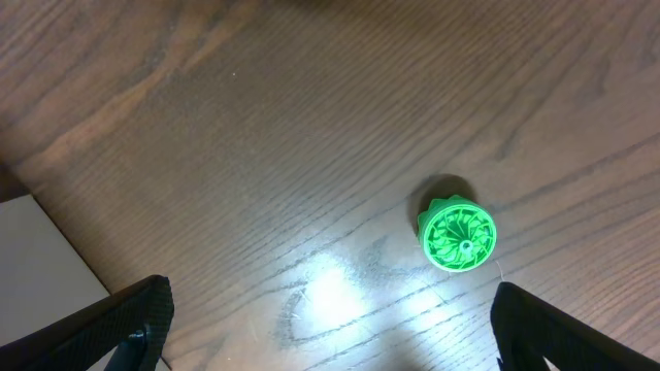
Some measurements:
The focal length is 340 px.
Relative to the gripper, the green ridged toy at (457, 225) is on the right.
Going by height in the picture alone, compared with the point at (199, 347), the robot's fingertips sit higher.
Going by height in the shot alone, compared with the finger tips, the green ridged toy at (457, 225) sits higher.
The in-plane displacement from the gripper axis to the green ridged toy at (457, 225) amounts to 8.8 centimeters to the right and 4.9 centimeters down.
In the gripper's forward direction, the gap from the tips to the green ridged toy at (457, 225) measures 12.5 centimeters.
